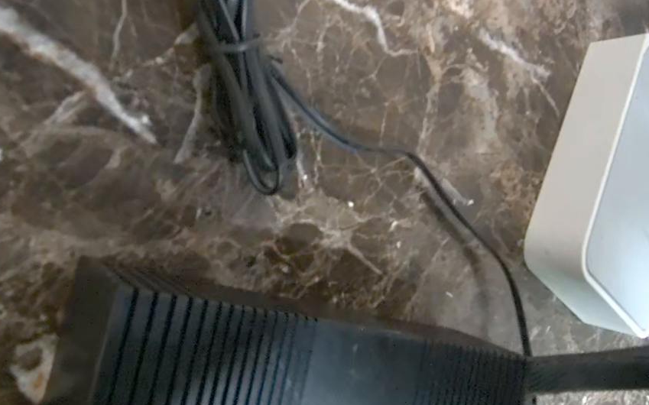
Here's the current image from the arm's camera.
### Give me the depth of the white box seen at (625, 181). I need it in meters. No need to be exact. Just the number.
0.23

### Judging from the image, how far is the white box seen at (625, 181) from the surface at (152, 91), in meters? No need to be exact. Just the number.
0.19

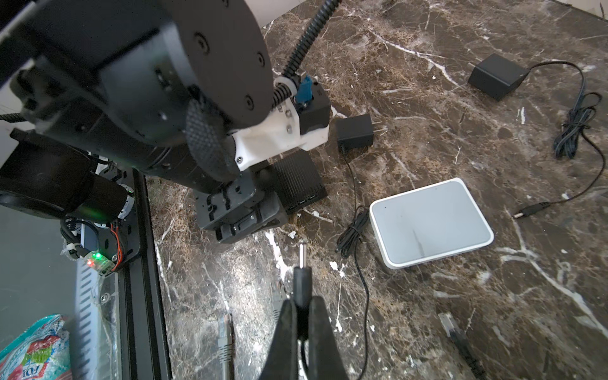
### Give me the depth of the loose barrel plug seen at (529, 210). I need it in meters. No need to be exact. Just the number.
0.22

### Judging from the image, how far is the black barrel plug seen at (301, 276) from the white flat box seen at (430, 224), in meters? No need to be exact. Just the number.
0.19

